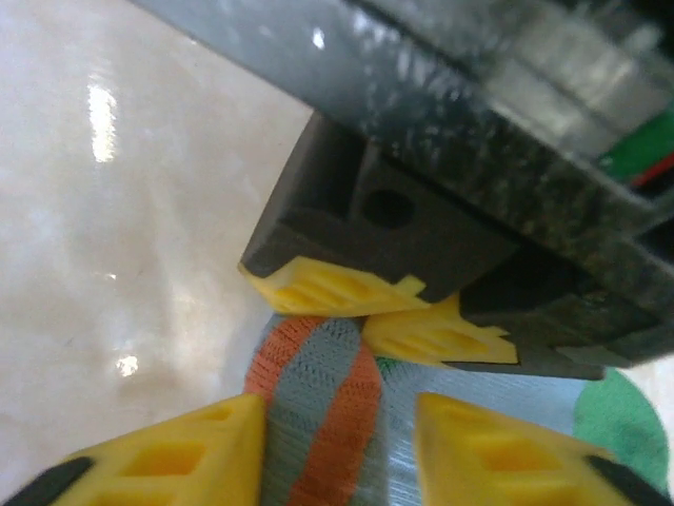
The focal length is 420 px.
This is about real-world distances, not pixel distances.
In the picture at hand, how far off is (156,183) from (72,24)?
0.046m

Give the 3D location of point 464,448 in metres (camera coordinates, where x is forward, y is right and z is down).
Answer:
(0.066, 0.021, 0.031)

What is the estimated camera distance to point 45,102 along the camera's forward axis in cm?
10.2

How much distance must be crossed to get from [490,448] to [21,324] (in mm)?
103

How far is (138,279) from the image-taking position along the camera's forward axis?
0.108m

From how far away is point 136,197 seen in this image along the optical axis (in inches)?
4.33

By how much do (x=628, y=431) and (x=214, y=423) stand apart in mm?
190

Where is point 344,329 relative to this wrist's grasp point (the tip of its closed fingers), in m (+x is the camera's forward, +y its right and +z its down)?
(0.002, 0.001, -0.019)

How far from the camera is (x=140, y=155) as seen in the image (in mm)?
112

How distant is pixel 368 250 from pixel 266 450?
62 millimetres

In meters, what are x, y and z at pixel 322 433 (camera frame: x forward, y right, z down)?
(0.091, -0.003, 0.039)

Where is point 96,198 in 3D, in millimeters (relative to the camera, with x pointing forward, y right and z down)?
(105, -62, -15)

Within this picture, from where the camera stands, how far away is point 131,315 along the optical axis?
0.347 feet

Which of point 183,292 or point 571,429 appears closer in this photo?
point 183,292

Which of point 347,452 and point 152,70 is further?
point 152,70

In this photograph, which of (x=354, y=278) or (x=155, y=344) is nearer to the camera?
(x=354, y=278)

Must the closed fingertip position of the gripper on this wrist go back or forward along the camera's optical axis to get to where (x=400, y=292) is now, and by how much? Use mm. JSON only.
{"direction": "back", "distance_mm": 36}

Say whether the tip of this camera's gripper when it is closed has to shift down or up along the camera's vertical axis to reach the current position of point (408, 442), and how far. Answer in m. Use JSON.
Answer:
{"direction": "down", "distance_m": 0.027}

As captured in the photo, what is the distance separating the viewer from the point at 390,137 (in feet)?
0.113

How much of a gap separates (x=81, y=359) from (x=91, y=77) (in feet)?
0.239

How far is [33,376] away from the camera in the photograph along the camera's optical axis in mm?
94

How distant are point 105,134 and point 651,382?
29.1 cm

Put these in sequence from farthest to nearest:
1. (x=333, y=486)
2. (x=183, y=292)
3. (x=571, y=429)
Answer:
(x=571, y=429) → (x=183, y=292) → (x=333, y=486)

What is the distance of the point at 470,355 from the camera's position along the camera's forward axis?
0.076 meters

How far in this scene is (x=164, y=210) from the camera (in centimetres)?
11.3

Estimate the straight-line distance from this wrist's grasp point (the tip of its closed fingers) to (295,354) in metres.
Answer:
0.017

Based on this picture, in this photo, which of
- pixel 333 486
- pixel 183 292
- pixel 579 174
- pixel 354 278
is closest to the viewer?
pixel 579 174
